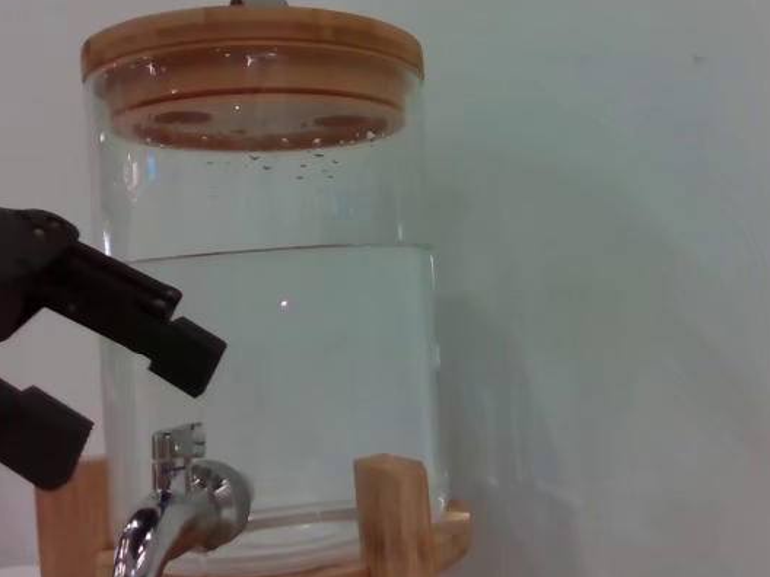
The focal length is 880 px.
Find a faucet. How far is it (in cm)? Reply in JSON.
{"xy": [196, 509], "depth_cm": 32.5}
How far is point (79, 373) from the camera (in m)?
0.728
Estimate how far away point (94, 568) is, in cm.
39.6
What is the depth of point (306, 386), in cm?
35.4
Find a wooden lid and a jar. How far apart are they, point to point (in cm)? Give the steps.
Wooden lid: pixel (222, 25), depth ≈ 34.6 cm
Jar: pixel (257, 169), depth ≈ 36.0 cm
Difference in the image plane ≈ 5.6 cm
Depth difference = 36.0 - 34.6 = 1.4 cm
Distance = √(difference in the image plane² + depth difference²) = √(5.6² + 1.4²) = 5.8 cm
